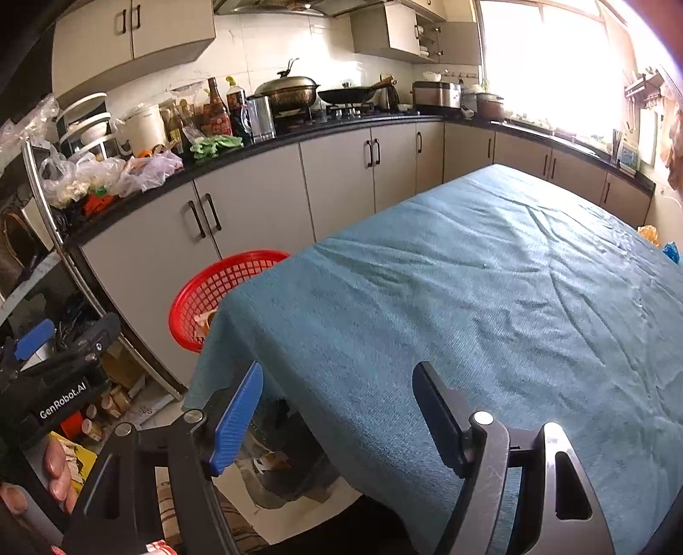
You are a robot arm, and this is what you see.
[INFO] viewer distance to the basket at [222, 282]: 41.7 cm.
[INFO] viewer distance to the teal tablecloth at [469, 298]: 19.8 cm.
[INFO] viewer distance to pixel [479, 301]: 19.4 cm.
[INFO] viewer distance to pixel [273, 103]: 87.4 cm.
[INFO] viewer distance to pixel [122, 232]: 52.8 cm.
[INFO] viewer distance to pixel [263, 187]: 79.4 cm.
